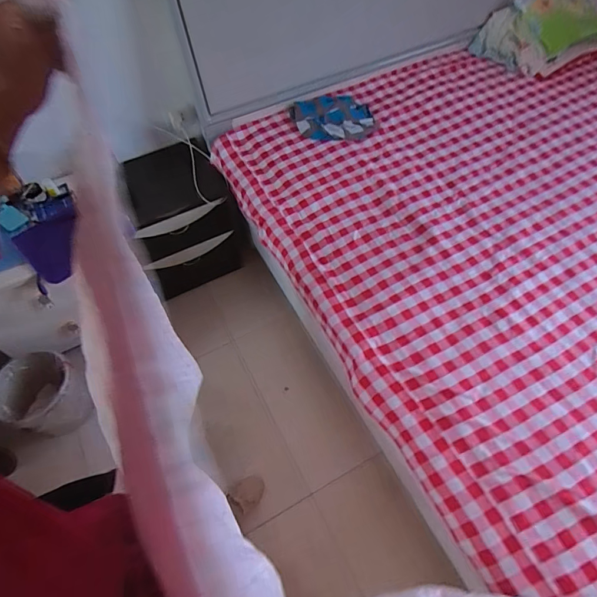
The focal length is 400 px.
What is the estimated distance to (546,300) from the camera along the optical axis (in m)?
0.960

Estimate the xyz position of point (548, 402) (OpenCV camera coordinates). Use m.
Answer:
(0.519, 0.216, 0.822)

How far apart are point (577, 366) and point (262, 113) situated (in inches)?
45.60

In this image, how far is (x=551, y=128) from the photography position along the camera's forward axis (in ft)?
4.204

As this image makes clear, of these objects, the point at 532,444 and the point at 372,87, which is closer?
the point at 532,444

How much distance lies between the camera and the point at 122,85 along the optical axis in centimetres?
113.7

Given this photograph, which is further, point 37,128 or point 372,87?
point 372,87

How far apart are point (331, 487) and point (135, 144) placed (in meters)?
1.281

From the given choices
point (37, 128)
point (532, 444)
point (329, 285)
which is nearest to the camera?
point (532, 444)

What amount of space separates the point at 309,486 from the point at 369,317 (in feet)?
1.930

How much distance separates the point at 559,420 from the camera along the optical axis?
80.1 centimetres

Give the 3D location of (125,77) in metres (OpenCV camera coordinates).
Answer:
(-0.485, -0.618, 1.106)

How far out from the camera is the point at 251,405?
1.361m

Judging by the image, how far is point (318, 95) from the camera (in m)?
1.358

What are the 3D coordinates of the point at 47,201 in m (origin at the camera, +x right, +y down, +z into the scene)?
(-0.785, -0.303, 1.236)

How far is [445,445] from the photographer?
80.0 centimetres

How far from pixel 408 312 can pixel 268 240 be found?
455 mm

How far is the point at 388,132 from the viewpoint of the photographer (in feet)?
4.254

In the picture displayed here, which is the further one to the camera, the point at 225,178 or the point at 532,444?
the point at 225,178

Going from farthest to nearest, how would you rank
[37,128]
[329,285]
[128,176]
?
[128,176] → [37,128] → [329,285]

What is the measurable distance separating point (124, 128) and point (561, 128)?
141.7 cm

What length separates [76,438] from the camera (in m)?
1.297

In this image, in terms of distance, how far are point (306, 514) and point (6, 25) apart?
3.963ft
